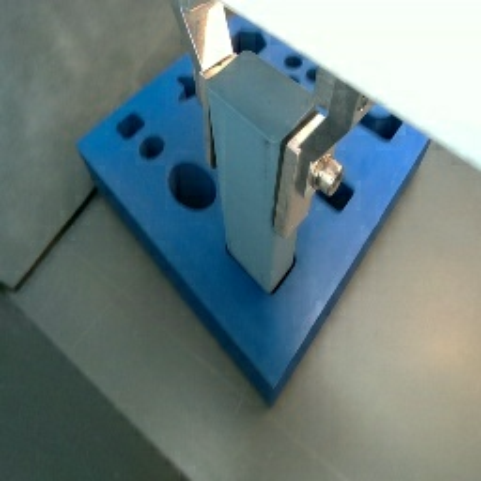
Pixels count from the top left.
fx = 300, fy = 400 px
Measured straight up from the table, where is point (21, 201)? About 0.032 metres
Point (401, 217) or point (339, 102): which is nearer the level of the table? Point (401, 217)
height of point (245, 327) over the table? About 0.049 metres
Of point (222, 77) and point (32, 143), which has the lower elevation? Point (32, 143)
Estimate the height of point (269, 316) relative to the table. About 0.049 metres
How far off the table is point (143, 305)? About 0.000 metres
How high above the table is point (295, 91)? About 0.143 metres
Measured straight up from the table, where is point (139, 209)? About 0.050 metres
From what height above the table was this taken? About 0.222 metres
